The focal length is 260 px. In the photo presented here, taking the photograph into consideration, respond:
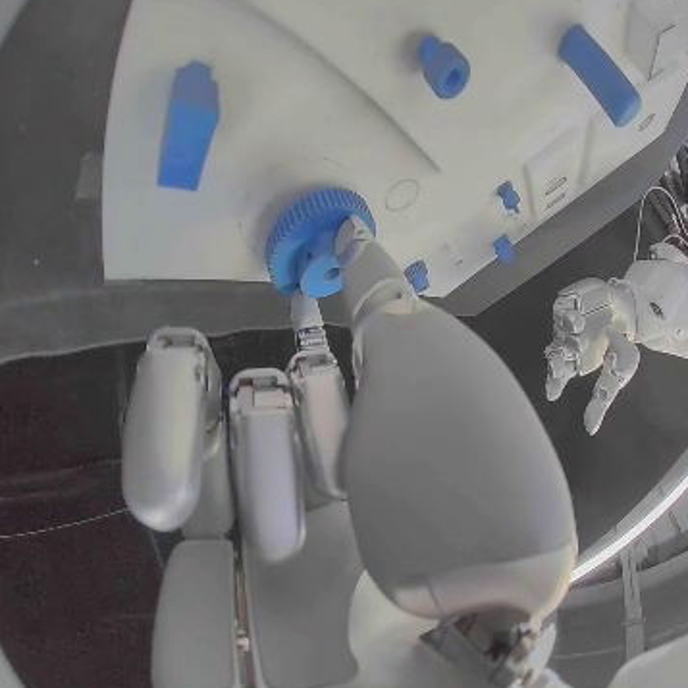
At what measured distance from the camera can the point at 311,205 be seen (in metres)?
0.117

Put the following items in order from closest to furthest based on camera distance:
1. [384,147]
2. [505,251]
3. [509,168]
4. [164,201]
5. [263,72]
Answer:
1. [263,72]
2. [164,201]
3. [384,147]
4. [509,168]
5. [505,251]

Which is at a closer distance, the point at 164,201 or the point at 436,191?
the point at 164,201

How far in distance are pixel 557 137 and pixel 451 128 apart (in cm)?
12.3

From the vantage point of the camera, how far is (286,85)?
0.071 metres

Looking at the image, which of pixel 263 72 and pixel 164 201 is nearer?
pixel 263 72

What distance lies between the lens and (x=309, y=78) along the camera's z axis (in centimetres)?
7.2

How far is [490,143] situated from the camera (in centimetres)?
10.8

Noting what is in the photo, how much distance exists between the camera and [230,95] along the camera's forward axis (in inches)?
2.63

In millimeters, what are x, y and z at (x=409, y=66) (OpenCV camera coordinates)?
(19, -74, 66)

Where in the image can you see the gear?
(315,239)

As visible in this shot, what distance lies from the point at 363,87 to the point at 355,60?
1.1cm

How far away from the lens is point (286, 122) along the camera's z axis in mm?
84

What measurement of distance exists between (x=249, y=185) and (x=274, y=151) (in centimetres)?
1.7

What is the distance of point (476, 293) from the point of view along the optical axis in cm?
47.0

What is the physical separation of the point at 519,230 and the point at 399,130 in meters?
0.249

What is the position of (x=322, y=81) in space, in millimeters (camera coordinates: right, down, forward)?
(-10, -74, 74)

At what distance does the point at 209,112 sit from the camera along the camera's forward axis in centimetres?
4.8
